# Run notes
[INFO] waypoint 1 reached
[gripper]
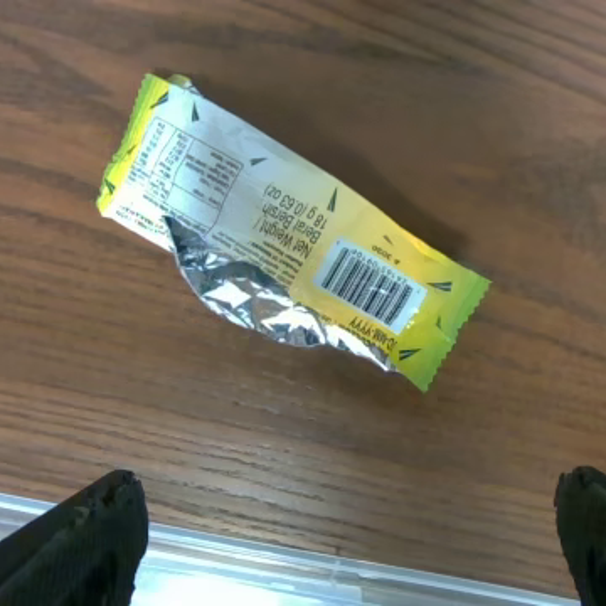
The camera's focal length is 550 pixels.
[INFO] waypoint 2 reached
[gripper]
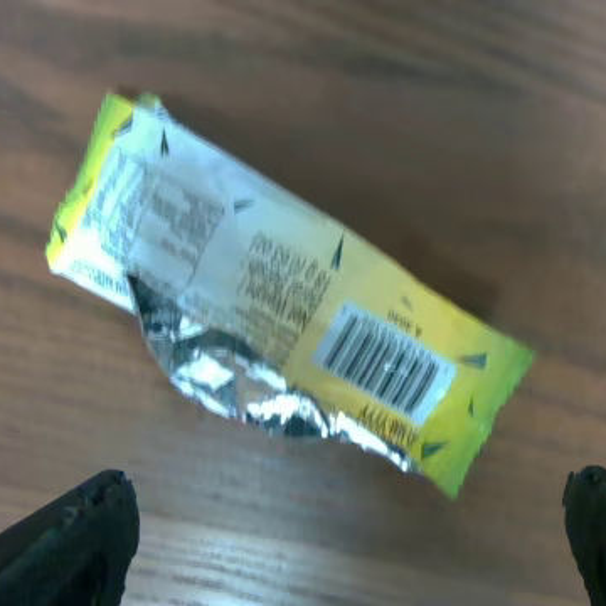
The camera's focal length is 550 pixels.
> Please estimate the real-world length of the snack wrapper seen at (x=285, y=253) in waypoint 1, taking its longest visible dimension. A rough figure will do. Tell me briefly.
About 13 centimeters, I think.
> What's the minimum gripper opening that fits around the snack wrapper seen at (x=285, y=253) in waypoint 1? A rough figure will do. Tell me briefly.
Probably around 6 centimeters.
